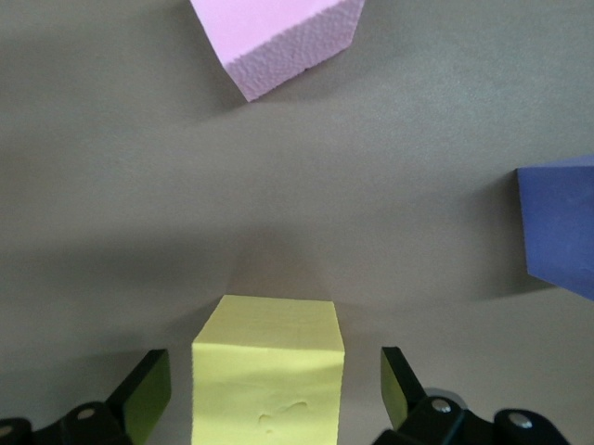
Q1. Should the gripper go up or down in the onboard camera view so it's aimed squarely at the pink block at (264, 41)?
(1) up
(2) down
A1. 1

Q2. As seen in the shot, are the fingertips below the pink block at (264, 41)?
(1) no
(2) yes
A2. 2

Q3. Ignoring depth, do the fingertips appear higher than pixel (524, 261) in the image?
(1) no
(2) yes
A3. 1

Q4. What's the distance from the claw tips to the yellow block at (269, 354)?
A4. 21 millimetres

